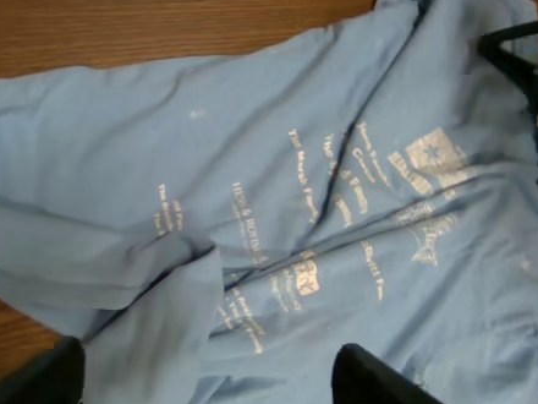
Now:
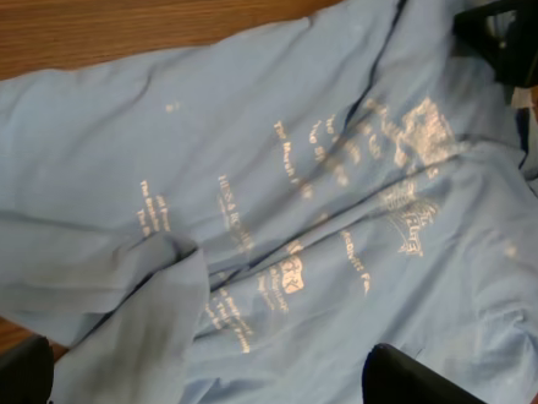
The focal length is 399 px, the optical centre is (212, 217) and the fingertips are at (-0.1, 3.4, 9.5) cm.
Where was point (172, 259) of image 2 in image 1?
[188, 258]
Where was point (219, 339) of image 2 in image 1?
[232, 338]
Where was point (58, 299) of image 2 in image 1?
[71, 294]
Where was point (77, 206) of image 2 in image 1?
[94, 204]
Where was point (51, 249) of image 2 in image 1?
[66, 244]
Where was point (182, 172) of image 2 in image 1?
[200, 176]
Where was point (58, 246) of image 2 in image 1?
[73, 242]
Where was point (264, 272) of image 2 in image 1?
[277, 273]
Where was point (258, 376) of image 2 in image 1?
[269, 375]
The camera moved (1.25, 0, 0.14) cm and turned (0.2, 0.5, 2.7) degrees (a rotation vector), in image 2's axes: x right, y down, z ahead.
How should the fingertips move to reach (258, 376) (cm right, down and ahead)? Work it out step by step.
In image 1: (269, 375)
Lens distortion: small
Without the rotation = (269, 375) rotated by (-0.2, -0.5, -2.7) degrees = (273, 374)
Parallax in x = 273 − 258 = 15 px
Pixels from centre = 273 − 212 = 61 px
Depth = (focal length × move right − pixels from centre × move ahead) ÷ parallax = (399 × 1.25 − 61 × 0.14) ÷ 15 = (498.75 − 8.54) ÷ 15 = 490.21 ÷ 15 = 32.7 cm
Right of the camera = (x − centre x) × depth ÷ focal length = (258 − 212) × 32.7 ÷ 399 = 3.8 cm
Down from the camera = (y − centre y) × depth ÷ focal length = (376 − 217) × 32.7 ÷ 399 = 13.0 cm
From the fingertips = (right, down, depth) − fingertips = (3.8, 13.0, 32.7) − (-0.1, 3.4, 9.5) = (3.9, 9.6, 23.2) cm
Between the fingers? no
